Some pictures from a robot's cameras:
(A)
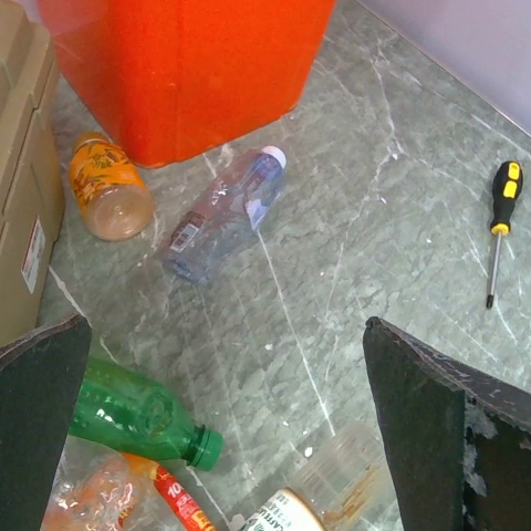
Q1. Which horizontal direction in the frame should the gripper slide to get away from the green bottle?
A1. right

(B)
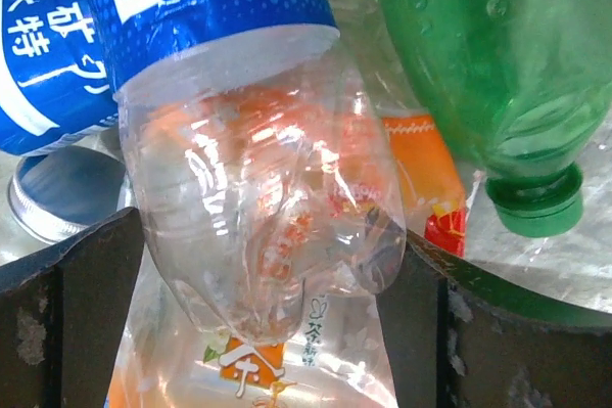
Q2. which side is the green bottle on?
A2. right

